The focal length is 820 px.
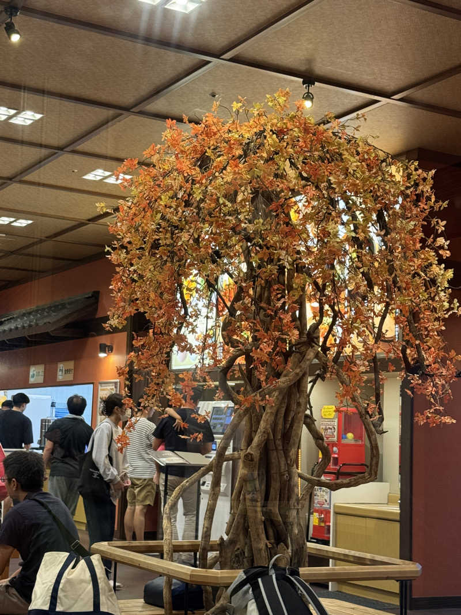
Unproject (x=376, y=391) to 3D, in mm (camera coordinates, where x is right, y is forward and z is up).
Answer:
(506, 2863, -290)

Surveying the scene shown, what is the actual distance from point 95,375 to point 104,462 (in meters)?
0.49

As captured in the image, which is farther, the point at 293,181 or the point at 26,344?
the point at 26,344

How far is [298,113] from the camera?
278 cm

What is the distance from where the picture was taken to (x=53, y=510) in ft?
11.1

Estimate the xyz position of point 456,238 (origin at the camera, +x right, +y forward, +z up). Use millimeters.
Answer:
(1501, 5469, 459)

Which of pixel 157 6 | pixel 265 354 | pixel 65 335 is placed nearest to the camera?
pixel 265 354

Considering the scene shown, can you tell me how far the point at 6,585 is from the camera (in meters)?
3.41

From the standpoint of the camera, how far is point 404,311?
9.00 ft

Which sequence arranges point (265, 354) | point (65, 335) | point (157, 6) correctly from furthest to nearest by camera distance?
1. point (65, 335)
2. point (157, 6)
3. point (265, 354)

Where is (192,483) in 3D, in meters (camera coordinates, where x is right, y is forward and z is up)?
(-0.13, 2.79, -0.60)

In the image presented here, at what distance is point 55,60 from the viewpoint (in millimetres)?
4336

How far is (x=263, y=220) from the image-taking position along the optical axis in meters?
2.80

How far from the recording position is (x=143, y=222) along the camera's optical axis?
284 cm

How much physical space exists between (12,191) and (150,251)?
177 cm

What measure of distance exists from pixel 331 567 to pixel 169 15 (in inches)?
106

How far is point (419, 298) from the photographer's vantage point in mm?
2877

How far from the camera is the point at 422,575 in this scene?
5266 mm

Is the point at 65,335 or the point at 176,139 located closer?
the point at 176,139

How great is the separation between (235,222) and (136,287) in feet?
1.38

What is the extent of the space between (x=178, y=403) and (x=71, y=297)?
2.03 meters

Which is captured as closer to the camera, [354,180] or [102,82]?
[354,180]

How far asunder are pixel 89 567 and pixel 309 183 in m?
1.49
